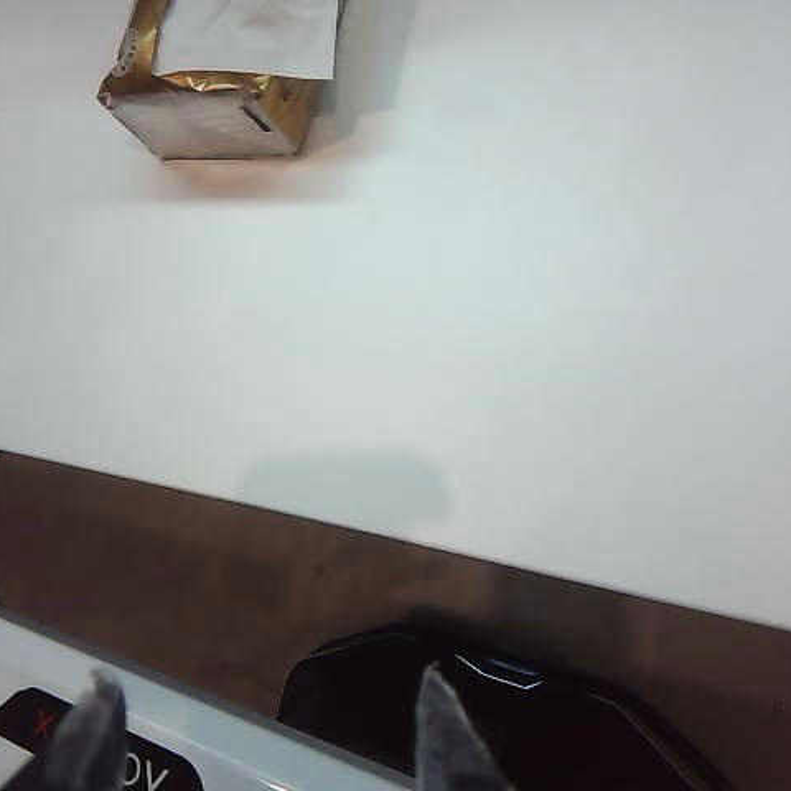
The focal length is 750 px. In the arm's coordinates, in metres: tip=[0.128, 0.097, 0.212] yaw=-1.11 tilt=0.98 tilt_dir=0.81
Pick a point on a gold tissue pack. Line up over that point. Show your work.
Gold tissue pack: at (188, 114)
Going straight down, the gripper lands at: (708, 673)
Error right in the picture ≈ -0.156 m
Error up in the picture ≈ 0.255 m
Picture right, in the arm's axes = (cos(yaw), sin(yaw)) = (cos(-1.11), sin(-1.11)) = (0.445, -0.896)
Picture up, in the arm's axes = (-sin(yaw), cos(yaw)) = (0.896, 0.445)
Move = error right * picture right + error up * picture up = -0.156 * (0.445, -0.896) + 0.255 * (0.896, 0.445) = (0.159, 0.253) m
Goal = tip + move = (0.128, 0.097) + (0.159, 0.253) = (0.287, 0.350) m
Distance to move = sqrt(0.159^2 + 0.253^2) = 0.299 m
Lined up before moving (within 0.02 m)? 0.299 >= 0.02, so no
